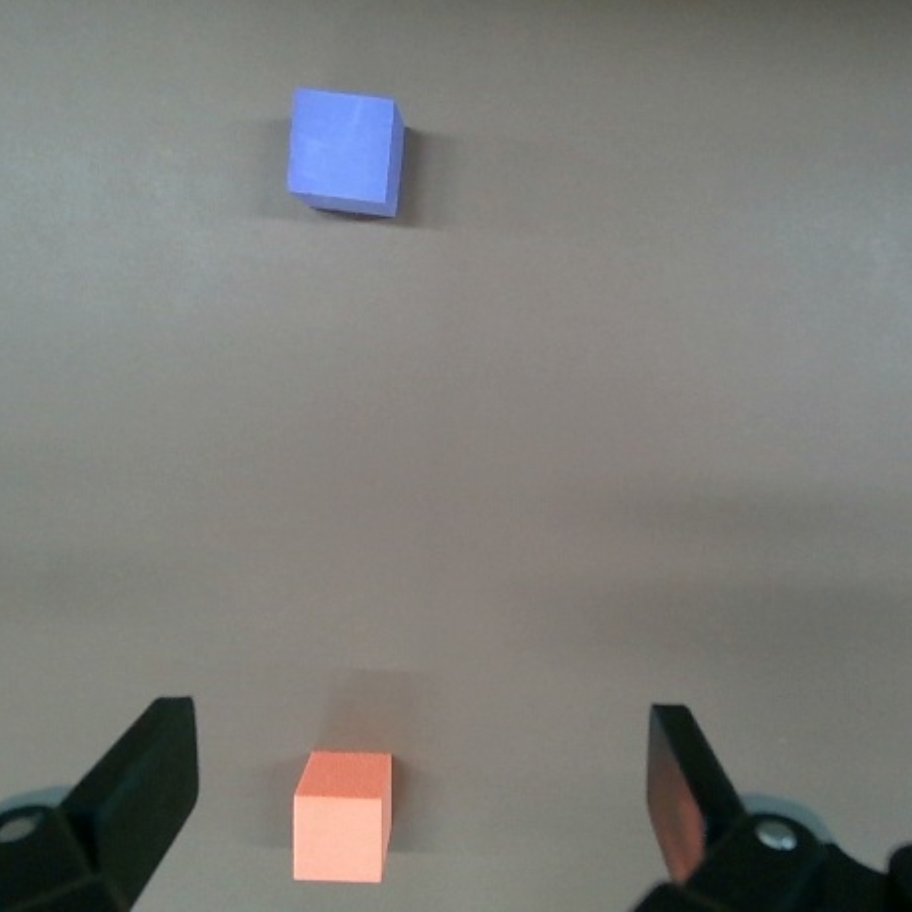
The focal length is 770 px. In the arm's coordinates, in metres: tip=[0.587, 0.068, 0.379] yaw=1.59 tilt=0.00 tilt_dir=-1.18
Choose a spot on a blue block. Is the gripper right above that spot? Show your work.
Blue block: pixel (344, 136)
Going straight down, the gripper lands at: (461, 459)
Error right in the image ≈ -0.065 m
Error up in the image ≈ 0.205 m
Image right, in the arm's axes = (cos(yaw), sin(yaw)) = (cos(1.59), sin(1.59)) = (-0.019, 1.000)
Image up, in the arm's axes = (-sin(yaw), cos(yaw)) = (-1.000, -0.019)
Move = error right × image right + error up × image up = -0.065 × (-0.019, 1.000) + 0.205 × (-1.000, -0.019) = (-0.204, -0.069) m
New position = tip + move = (0.587, 0.068) + (-0.204, -0.069) = (0.383, -0.001) m
Length of the move = √((-0.204)² + (-0.069)²) = 0.215 m
Lined up (within 0.02 m)? 0.215 ≥ 0.02, so no
